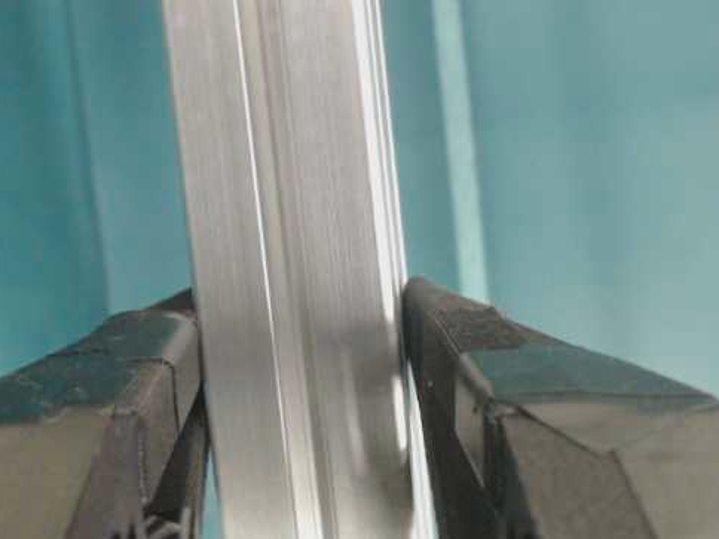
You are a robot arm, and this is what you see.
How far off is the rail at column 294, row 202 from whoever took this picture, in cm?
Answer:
Roughly 14.3cm from the viewpoint.
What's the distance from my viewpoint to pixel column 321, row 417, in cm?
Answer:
It's roughly 14.6cm from the lens.
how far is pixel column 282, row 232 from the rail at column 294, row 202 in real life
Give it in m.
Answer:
That's roughly 0.005m.
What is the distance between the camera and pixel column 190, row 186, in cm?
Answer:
It's about 14.3cm away.
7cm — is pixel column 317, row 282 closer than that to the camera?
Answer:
no
